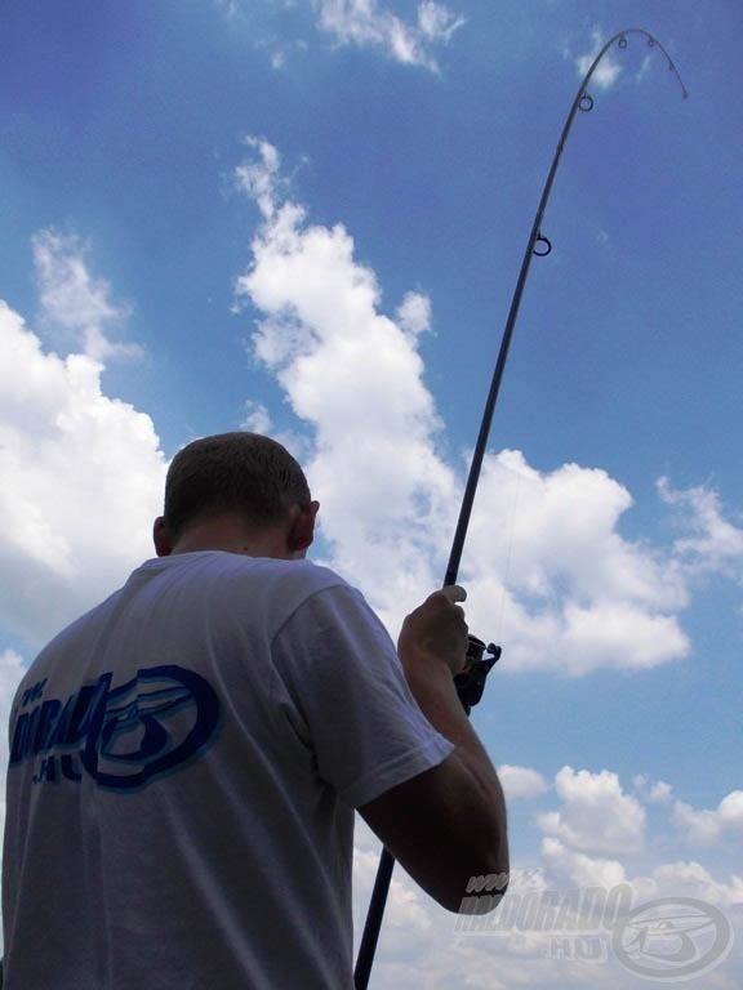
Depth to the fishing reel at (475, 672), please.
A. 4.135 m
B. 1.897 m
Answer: B
